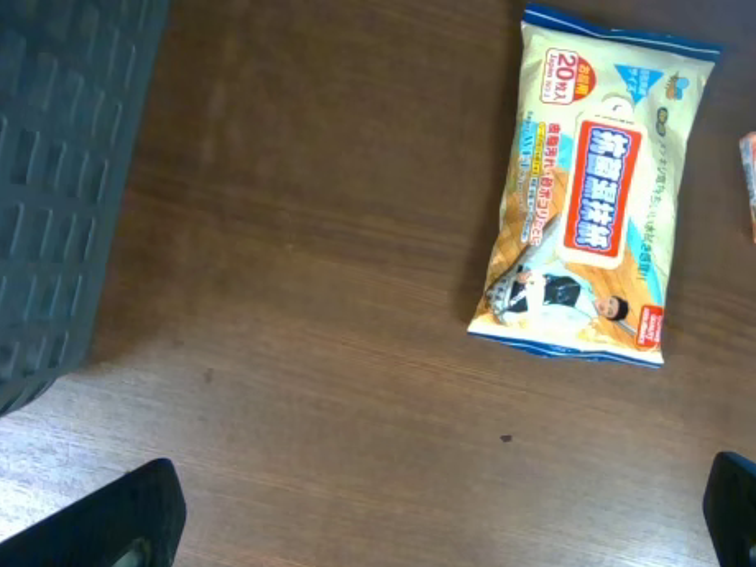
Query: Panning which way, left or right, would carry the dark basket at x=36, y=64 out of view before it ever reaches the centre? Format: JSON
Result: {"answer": "right"}
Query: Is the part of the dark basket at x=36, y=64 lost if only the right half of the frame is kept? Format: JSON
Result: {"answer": "yes"}
